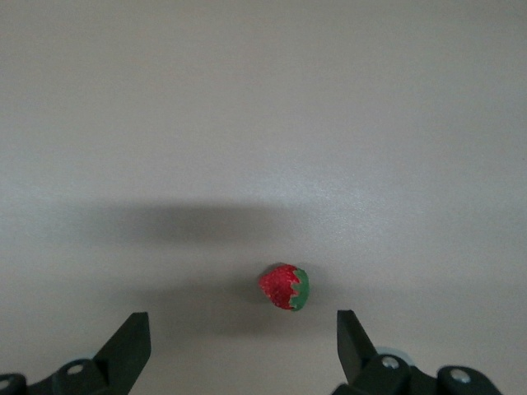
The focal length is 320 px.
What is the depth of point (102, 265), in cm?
24.8
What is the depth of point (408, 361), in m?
0.245
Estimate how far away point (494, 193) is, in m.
0.249
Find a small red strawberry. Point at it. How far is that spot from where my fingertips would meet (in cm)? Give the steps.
Where the fingertips would meet: pixel (244, 314), depth ≈ 16.4 cm
Small red strawberry: pixel (286, 285), depth ≈ 22.6 cm
Forward = object depth - fingertip depth = 22.6 - 16.4 = 6.2 cm
Right of the fingertips ≈ 2.5 cm
Down from the fingertips ≈ 0.2 cm
Straight-line distance = √(forward² + right² + down²) = √(6.2² + 2.5² + 0.2²) = 6.7 cm
